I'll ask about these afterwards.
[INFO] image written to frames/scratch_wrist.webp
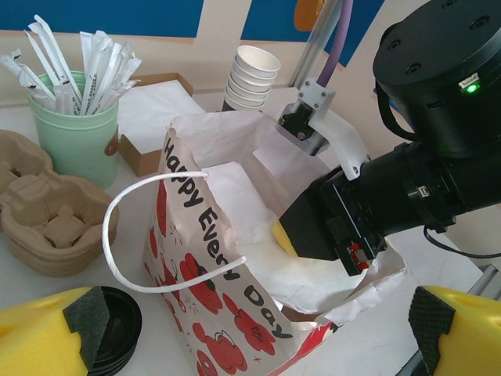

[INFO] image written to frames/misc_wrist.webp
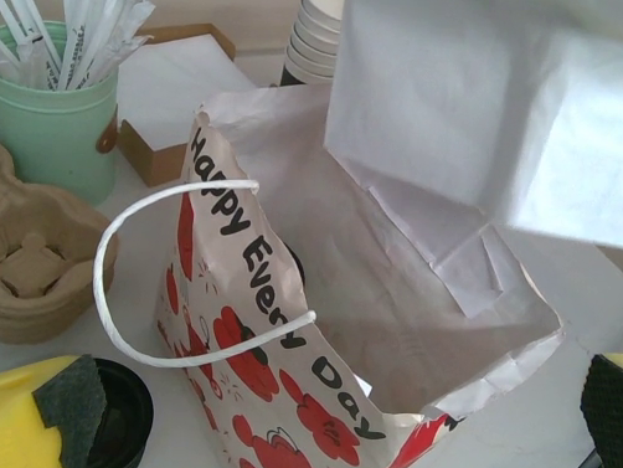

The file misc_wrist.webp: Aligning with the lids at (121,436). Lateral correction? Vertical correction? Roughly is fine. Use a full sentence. To line the gripper up with the lids at (121,436), it should move 15 centimeters to the left and 23 centimeters down.
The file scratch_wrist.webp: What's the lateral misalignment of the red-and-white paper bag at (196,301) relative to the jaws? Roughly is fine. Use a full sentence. Measured left/right from the fingertips, the red-and-white paper bag at (196,301) sits 5 centimeters to the left.
